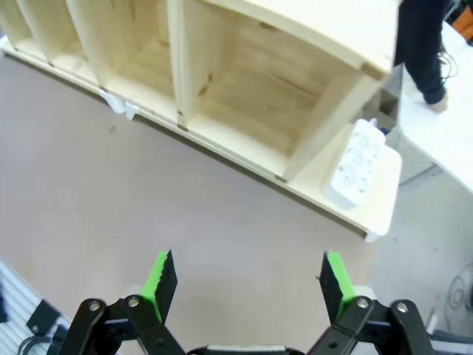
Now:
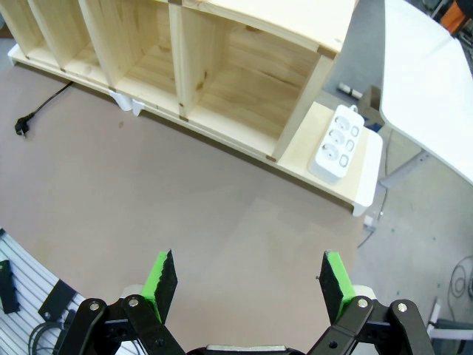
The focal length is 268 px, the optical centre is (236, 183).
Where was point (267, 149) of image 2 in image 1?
[277, 168]
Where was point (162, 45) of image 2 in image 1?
[162, 39]
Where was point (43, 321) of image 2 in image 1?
[32, 334]
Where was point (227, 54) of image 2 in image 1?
[235, 53]
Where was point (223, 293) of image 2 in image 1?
[221, 326]
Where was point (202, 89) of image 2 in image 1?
[205, 95]
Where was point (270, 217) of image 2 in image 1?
[276, 244]
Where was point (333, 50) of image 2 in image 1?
[381, 70]
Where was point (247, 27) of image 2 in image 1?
[262, 24]
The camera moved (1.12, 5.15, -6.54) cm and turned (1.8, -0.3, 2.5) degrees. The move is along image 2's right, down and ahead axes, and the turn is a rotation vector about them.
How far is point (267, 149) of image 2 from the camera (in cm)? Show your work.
Match in image 1: (277, 168)
Lens distortion: small
Without the rotation = (277, 168) rotated by (-1.8, 0.3, -2.5) degrees = (278, 175)
Shift in y = 175 − 149 = 26 px
Pixels from centre = 175 − 183 = -8 px
Depth = (focal length × move down − pixels from centre × move ahead) ÷ shift = (268 × 5.15 − (-8) × (-6.54)) ÷ 26 = (1380.2 − 52.32) ÷ 26 = 1327.88 ÷ 26 = 51.1 cm
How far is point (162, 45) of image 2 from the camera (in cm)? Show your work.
Match in image 1: (162, 39)
Lens distortion: too large to triangulate
Depth by eye ≈ 57.1 cm
